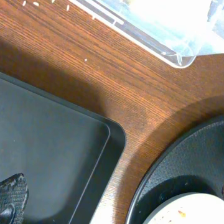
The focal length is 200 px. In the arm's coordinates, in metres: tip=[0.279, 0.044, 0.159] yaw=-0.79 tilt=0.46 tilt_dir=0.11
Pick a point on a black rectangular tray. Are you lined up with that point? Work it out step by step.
Black rectangular tray: pixel (2, 125)
Going straight down, the gripper lands at: (87, 125)
Offset right in the picture ≈ -0.095 m
Offset up in the picture ≈ 0.005 m
Picture right, in the arm's axes = (cos(yaw), sin(yaw)) = (cos(-0.79), sin(-0.79)) = (0.704, -0.710)
Picture up, in the arm's axes = (-sin(yaw), cos(yaw)) = (0.710, 0.704)
Move = offset right × picture right + offset up × picture up = -0.095 × (0.704, -0.710) + 0.005 × (0.710, 0.704) = (-0.063, 0.071) m
Goal = tip + move = (0.279, 0.044) + (-0.063, 0.071) = (0.216, 0.115) m
Length of the move = √((-0.063)² + 0.071²) = 0.095 m
Lined up (within 0.02 m)? 0.095 ≥ 0.02, so no
